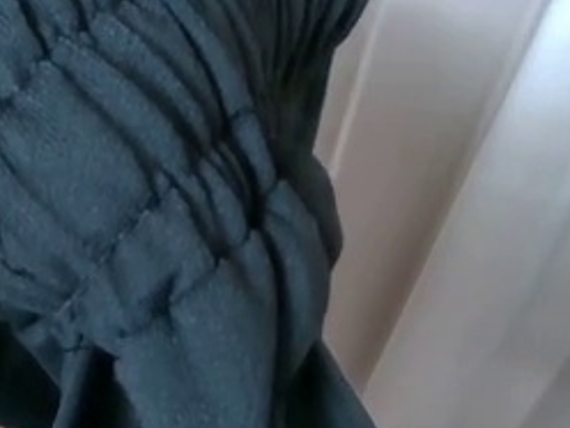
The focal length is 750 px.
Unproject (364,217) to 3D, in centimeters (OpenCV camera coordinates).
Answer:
(9.7, 0.7, 99.4)

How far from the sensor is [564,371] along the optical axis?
89.6cm

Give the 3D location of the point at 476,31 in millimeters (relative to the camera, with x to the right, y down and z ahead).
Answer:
(182, -177, 795)

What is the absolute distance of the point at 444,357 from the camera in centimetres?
100.0

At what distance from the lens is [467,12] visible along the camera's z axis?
0.80 m

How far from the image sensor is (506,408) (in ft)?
3.21

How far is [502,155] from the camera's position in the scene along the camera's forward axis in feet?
2.69

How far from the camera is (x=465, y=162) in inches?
34.16

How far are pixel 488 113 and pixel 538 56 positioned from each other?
0.09m

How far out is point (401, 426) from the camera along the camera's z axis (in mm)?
1109

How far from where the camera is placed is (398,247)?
3.203 ft

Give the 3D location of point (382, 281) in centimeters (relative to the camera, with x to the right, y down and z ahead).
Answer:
(12.4, 9.2, 101.5)

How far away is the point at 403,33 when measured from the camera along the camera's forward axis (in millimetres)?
853
